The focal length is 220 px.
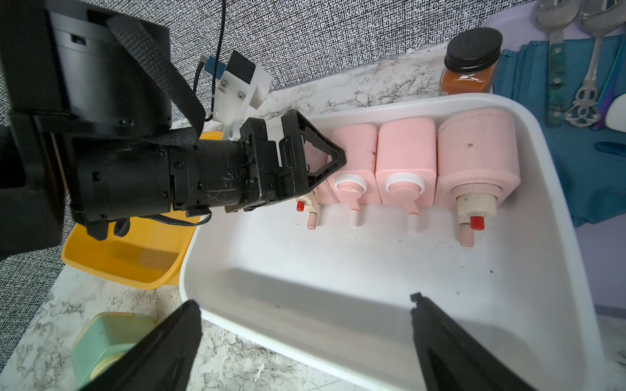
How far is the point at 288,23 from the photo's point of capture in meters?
0.437

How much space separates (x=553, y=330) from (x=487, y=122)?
0.491ft

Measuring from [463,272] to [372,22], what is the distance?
410 mm

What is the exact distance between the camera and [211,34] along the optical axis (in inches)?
19.20

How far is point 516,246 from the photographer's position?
0.645 feet

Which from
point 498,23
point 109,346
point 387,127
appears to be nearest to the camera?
point 387,127

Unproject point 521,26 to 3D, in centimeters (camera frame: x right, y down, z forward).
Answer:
(30.8, -21.6, 31.0)

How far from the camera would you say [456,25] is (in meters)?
0.376

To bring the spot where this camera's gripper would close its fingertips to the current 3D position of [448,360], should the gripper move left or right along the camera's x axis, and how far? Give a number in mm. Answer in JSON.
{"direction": "right", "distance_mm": 48}

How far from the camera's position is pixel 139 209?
0.458 feet

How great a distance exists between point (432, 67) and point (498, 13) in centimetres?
11.3

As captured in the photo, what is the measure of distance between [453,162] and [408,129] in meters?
0.055

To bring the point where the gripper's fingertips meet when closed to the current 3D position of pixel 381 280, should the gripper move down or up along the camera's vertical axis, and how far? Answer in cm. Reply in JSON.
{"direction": "down", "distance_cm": 4.3}

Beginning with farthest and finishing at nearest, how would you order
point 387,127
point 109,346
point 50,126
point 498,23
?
1. point 498,23
2. point 109,346
3. point 387,127
4. point 50,126

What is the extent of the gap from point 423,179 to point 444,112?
7.1cm

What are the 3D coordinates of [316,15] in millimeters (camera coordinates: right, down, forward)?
(21, -308, 415)

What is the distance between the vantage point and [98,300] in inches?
17.28

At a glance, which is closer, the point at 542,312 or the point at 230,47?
the point at 542,312

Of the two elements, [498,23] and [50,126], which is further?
[498,23]

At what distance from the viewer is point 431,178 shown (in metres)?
0.200

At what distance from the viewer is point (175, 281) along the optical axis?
292 millimetres

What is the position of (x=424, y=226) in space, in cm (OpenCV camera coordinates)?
(13.6, 3.9, 24.9)

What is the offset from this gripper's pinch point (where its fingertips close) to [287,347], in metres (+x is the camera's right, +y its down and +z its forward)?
(-0.016, 0.074, 0.091)

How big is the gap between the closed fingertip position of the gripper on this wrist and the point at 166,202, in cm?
11.5

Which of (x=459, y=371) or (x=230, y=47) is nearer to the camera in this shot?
(x=459, y=371)

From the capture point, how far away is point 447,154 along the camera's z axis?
0.189m

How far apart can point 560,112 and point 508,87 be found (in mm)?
63
